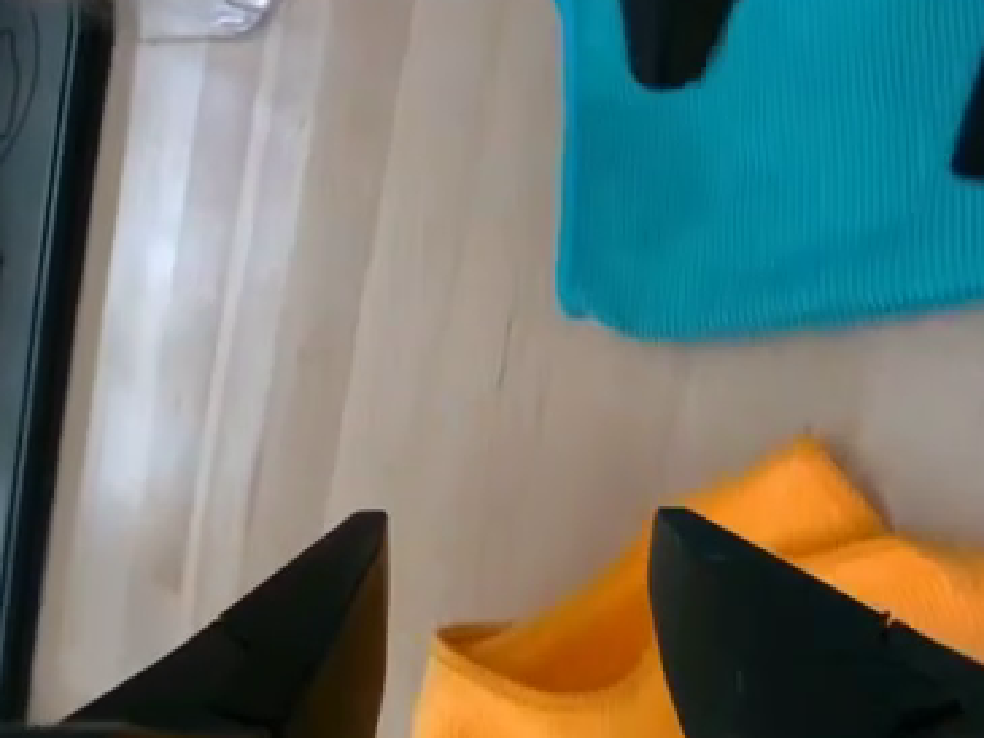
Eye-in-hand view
**Question:** If arms enter from the left and right edges of the photo and the nearer arm always does the grasp, should the left arm take the turquoise towel seen at (769, 211)?
**Answer:** no

**Question:** Reading the photo left to right like a line of English text, do you come to the turquoise towel seen at (769, 211) after or before the photo's centre?
**Answer:** after

